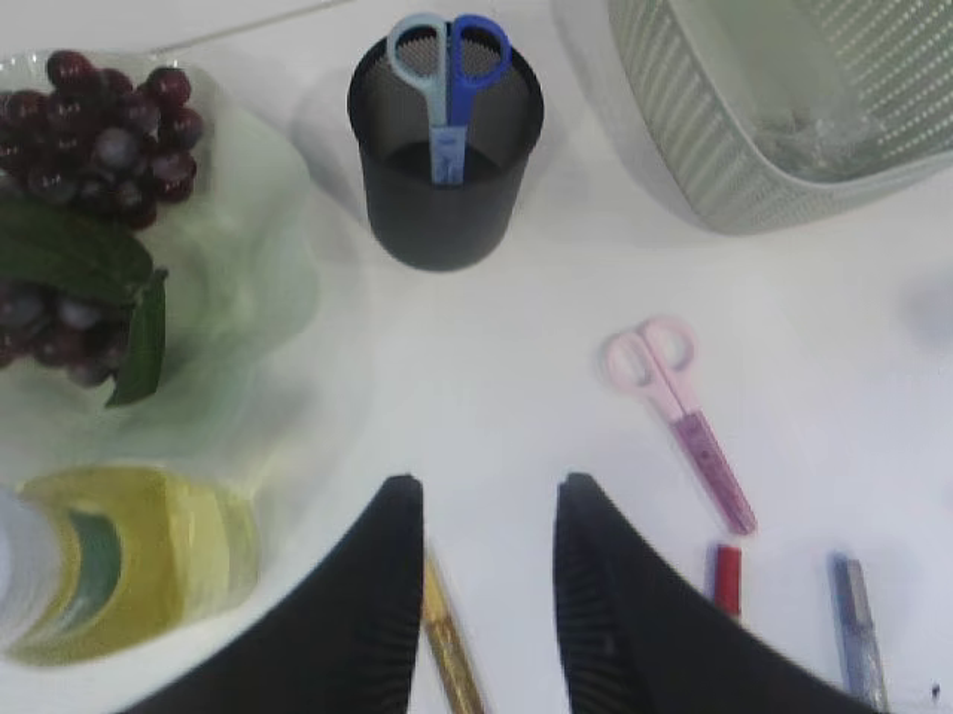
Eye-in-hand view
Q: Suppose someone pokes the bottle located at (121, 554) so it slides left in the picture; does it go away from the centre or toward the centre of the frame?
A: away from the centre
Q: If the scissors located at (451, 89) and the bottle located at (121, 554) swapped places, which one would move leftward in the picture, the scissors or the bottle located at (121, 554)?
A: the scissors
